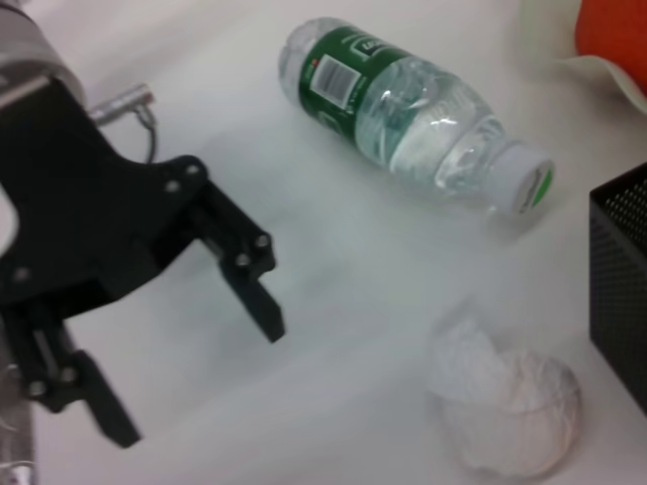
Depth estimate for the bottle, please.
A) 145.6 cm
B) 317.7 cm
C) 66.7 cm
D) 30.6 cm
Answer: D
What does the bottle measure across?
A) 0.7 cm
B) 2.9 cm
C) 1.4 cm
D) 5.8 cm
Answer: D
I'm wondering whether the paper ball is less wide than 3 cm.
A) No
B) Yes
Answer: A
